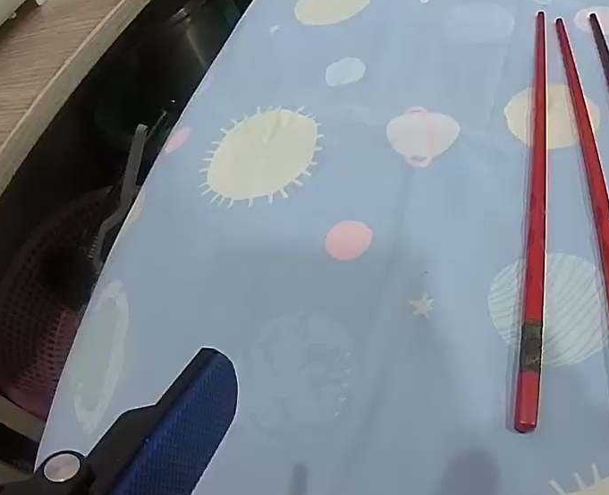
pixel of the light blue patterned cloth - column 367, row 160
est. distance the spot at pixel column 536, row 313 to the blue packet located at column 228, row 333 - blue packet not visible
